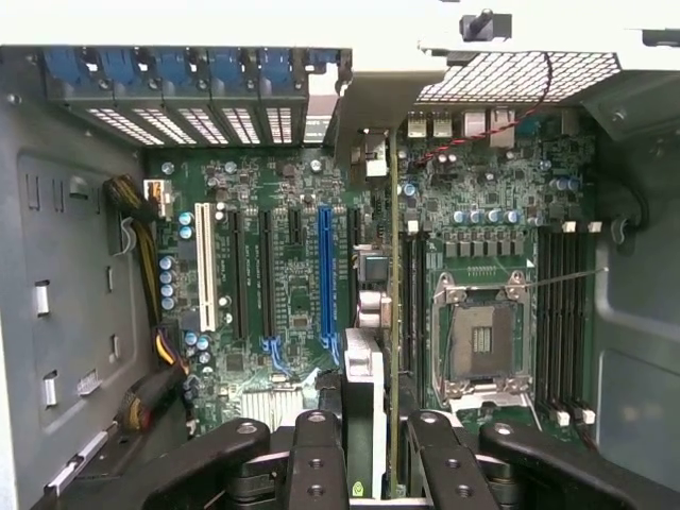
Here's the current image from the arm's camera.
I need the actual distance from the motherboard at 288,213 to point 272,250, not the on-screen one.
A: 0.03 meters B: 0.01 meters
Answer: A
Let me know whether the gpu at 367,398 is farther from the camera than 0.07 meters.
A: No B: Yes
Answer: B
Can you tell how far point 272,250 is from the camera?
A: 0.29 meters B: 0.59 meters C: 0.15 meters D: 0.07 meters
Answer: A
Measure how far point 538,337 and the bare CPU socket at 483,340 are from each other. Round it.
Answer: 0.04 meters
Need to know the nearer one: the motherboard at 288,213 or point 107,444.
A: the motherboard at 288,213 B: point 107,444
Answer: B
Judging by depth only, is point 327,97 nearer to the viewer than point 175,344?
A: No B: Yes
Answer: B
